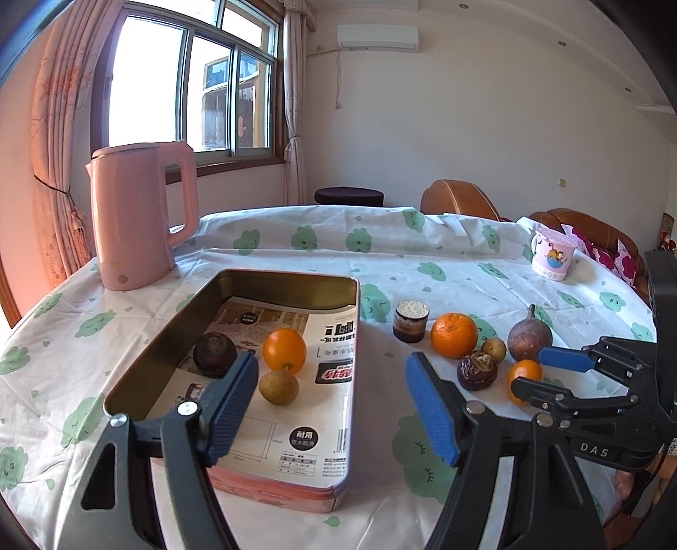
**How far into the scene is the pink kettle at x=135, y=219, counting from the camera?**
28.3 centimeters

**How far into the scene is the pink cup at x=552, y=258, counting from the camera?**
36.7 centimeters

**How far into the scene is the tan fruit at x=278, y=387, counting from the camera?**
16.5 centimeters

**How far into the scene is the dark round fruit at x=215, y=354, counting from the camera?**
18.6 centimeters

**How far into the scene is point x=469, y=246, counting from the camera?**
44.4 centimeters

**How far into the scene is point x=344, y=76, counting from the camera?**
191.5 centimeters

